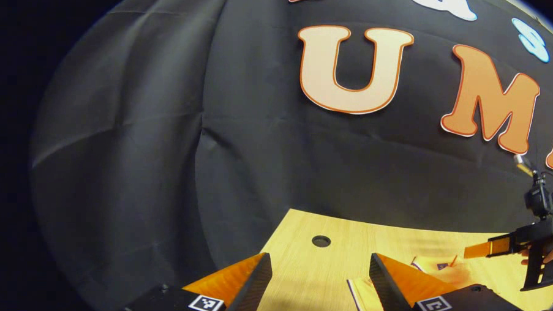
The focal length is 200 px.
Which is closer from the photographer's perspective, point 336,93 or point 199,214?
point 336,93

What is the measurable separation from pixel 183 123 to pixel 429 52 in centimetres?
73.9

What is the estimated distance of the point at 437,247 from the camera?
15.63 inches

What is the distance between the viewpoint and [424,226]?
20.21 inches

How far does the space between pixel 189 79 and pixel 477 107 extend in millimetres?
837

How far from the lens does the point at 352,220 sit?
2.075 ft

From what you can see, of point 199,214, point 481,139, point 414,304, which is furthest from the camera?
point 199,214

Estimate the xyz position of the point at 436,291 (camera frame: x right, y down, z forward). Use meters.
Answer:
(0.080, 0.082, 0.052)

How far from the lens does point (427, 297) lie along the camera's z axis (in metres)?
0.050

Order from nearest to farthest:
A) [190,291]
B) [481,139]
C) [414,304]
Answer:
[414,304] < [190,291] < [481,139]

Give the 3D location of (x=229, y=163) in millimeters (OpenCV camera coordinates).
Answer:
(-159, 27, 651)

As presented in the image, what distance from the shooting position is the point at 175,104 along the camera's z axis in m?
0.502

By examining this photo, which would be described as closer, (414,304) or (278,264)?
(414,304)

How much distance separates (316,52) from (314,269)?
2.261 feet

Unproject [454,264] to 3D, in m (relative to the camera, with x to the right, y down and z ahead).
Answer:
(0.479, 0.346, 0.291)

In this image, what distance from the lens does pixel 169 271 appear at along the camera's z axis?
1.678 ft

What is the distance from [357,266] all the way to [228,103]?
2.133 feet

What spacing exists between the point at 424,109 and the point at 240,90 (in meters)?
0.543

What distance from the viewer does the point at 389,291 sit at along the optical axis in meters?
0.073

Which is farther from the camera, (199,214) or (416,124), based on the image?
(199,214)

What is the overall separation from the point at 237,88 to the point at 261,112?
117mm

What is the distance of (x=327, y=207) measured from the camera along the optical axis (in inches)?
25.57

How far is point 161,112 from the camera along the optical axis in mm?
470
